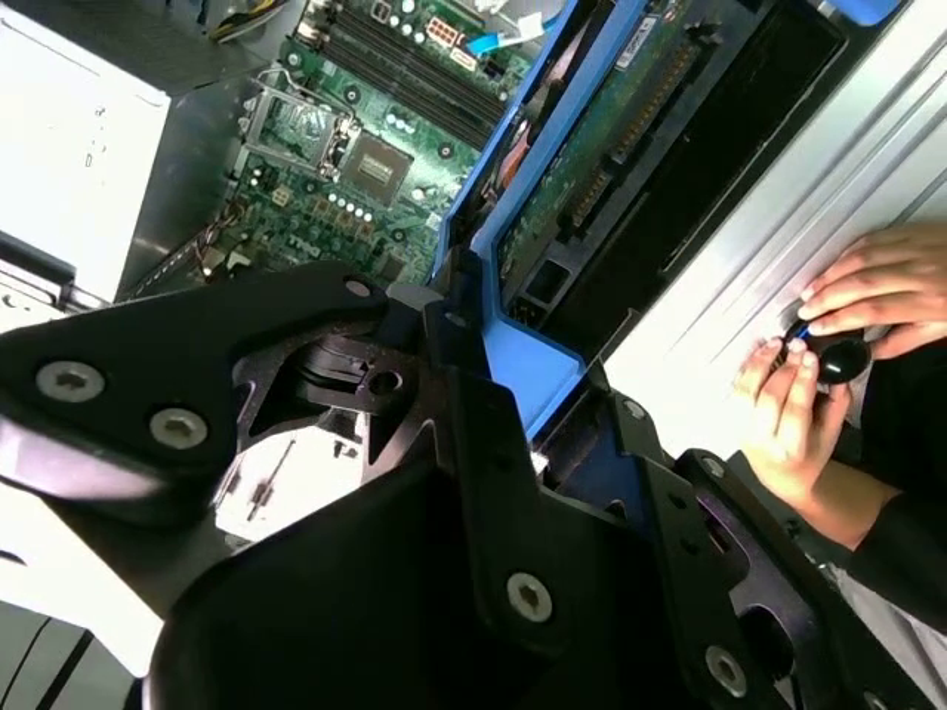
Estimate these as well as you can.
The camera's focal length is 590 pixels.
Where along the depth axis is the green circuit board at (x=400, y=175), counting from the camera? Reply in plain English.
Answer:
Approximately 43.1 centimeters.
